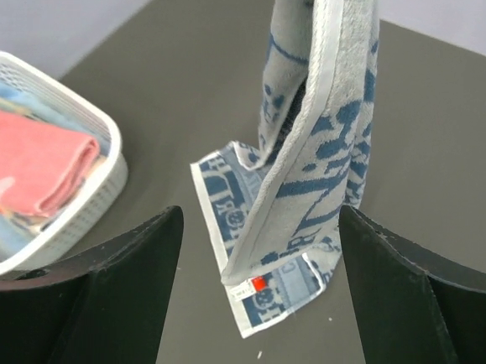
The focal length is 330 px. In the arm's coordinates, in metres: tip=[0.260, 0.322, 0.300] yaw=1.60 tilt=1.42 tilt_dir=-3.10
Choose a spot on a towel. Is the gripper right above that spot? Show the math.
Towel: pixel (47, 158)
Where the gripper would land: (260, 212)
Error right in the picture ≈ -0.285 m
Error up in the picture ≈ 0.162 m
Picture right, in the arm's axes = (cos(yaw), sin(yaw)) = (cos(1.60), sin(1.60)) = (-0.029, 1.000)
Picture up, in the arm's axes = (-sin(yaw), cos(yaw)) = (-1.000, -0.029)
Move = error right × picture right + error up × picture up = -0.285 × (-0.029, 1.000) + 0.162 × (-1.000, -0.029) = (-0.154, -0.290) m
New position = tip + move = (0.260, 0.322) + (-0.154, -0.290) = (0.106, 0.032) m
Distance to move = √((-0.154)² + (-0.290)²) = 0.328 m
Lined up (within 0.02 m)? 0.328 ≥ 0.02, so no
